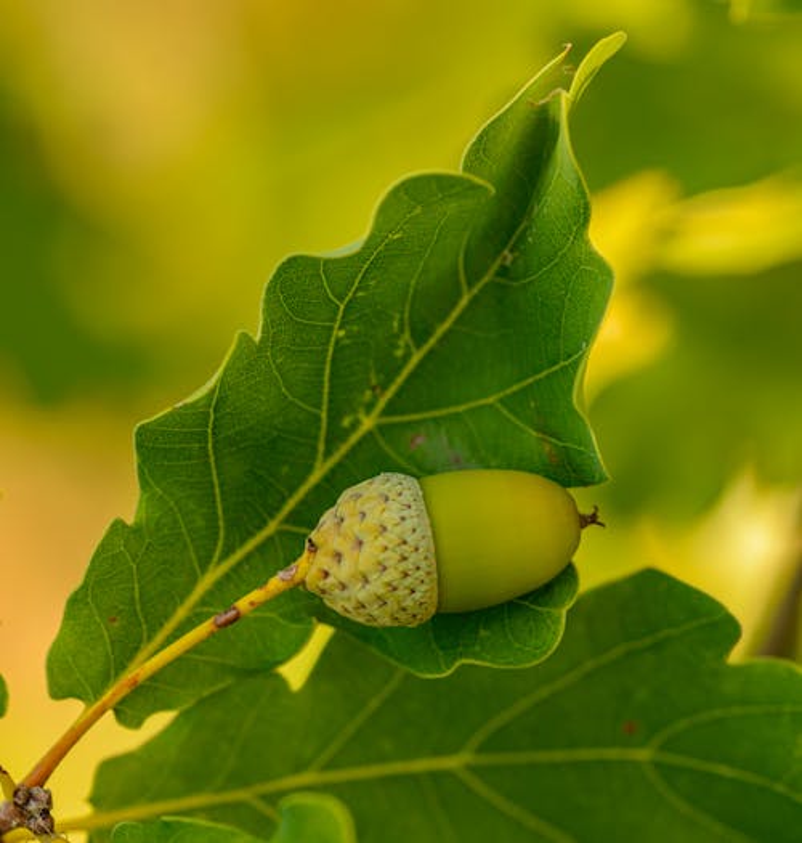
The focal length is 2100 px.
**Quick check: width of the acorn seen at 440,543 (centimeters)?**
1.3cm

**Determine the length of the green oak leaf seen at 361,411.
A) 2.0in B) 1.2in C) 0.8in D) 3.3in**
D) 3.3in

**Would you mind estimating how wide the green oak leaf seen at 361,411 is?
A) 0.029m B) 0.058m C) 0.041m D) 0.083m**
C) 0.041m

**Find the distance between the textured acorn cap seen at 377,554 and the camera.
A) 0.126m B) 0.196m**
B) 0.196m

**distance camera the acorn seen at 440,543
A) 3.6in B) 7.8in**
B) 7.8in

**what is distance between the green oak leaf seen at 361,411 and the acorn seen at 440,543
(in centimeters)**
2.1cm

